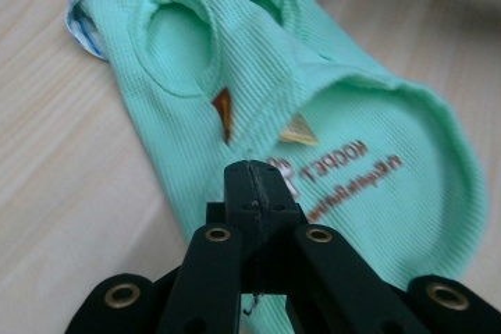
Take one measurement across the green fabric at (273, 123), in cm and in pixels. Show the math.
True span: about 20.8 cm
Edge pixels: (120, 87), (480, 174)
Apparent span = sqrt((480 - 120)^2 + (174 - 87)^2) = 370 px
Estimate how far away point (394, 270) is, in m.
0.15
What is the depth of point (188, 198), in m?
0.14
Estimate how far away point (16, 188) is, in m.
0.15
